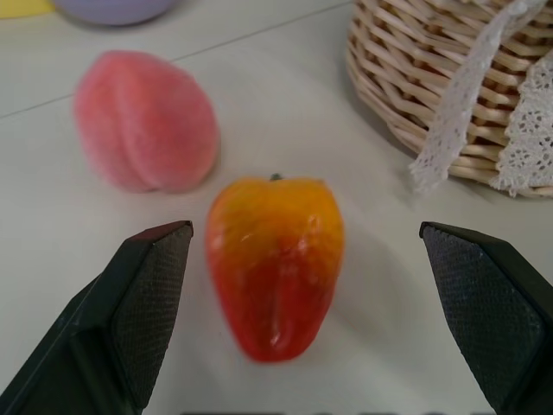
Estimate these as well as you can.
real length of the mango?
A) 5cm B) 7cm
B) 7cm
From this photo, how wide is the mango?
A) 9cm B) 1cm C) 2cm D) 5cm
D) 5cm
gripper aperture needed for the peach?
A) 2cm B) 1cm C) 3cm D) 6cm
D) 6cm
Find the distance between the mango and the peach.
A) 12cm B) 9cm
B) 9cm
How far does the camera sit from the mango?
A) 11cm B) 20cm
A) 11cm
